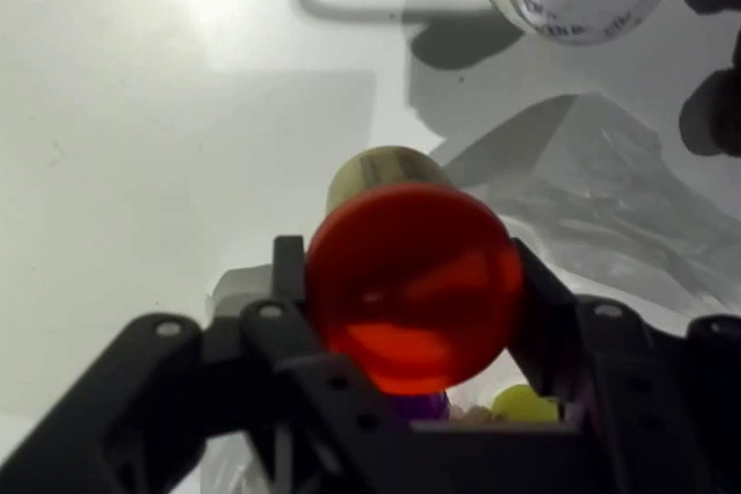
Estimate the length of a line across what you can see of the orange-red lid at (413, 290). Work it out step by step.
True span ≈ 4.8 cm
Edges: (413, 182), (413, 393)
Apparent span = 393 - 182 = 211 px
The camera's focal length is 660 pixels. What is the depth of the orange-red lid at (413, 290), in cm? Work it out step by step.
Depth = focal length * true span / apparent span = 660 * 4.8 / 211 = 15.0 cm
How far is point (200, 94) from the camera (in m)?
0.294
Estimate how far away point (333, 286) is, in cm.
14.8
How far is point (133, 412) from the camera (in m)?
0.097
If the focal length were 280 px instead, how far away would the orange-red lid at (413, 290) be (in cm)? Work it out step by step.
Depth = focal length * true span / apparent span = 280 * 4.8 / 211 = 6.4 cm
